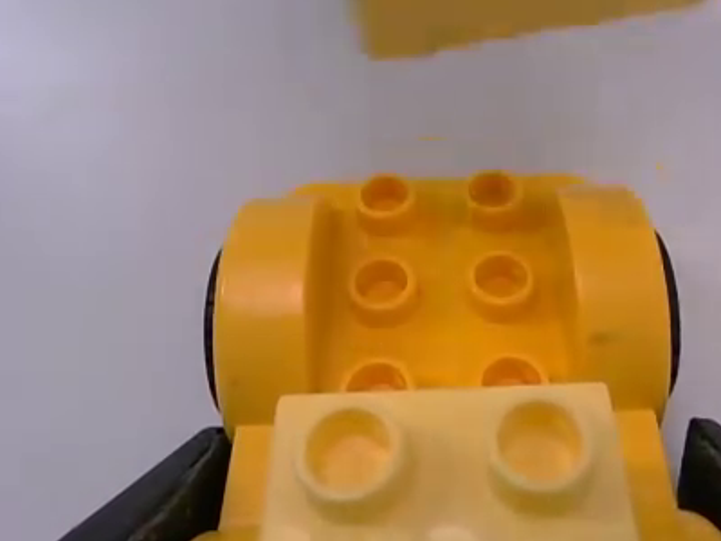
the chassis @ (267, 309) lateral displacement from the jaws: left by 0.023 m
Cam view up-or-down from the gripper's centerline for the chassis @ (267, 309): up
